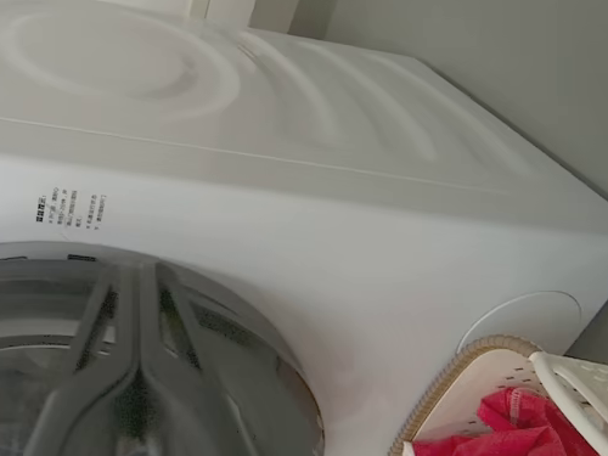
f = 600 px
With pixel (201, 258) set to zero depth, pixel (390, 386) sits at 5.2 in.
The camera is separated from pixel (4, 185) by 14.4 in.
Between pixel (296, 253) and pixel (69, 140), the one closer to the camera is pixel (69, 140).
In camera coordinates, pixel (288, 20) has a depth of 46.9 in.
